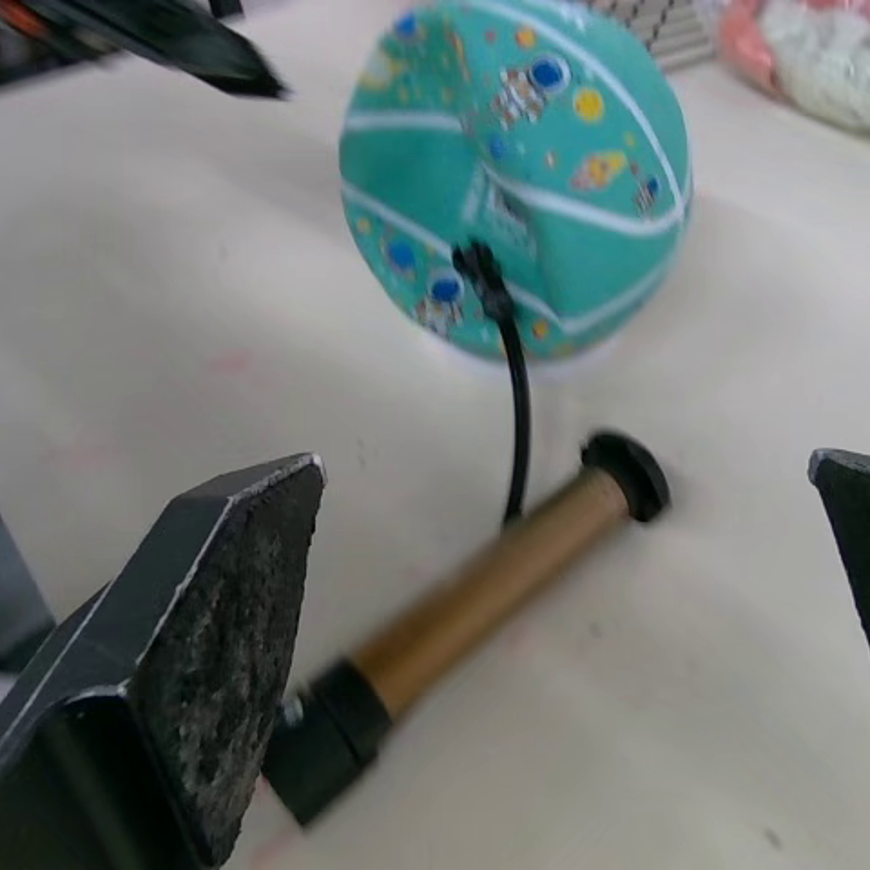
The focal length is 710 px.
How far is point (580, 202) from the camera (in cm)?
30.4
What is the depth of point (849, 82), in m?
0.513
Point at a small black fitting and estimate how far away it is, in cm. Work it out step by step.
Position in the image: (611, 452)
Edge pixels: (594, 435), (664, 508)
Apparent size = √((664 − 594)² + (508 − 435)²) = 101 px
True size ≈ 4.1 cm
Distance = focal length × true size / apparent size = 710 × 4.1 / 101 = 28.8 cm
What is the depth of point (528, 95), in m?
0.295
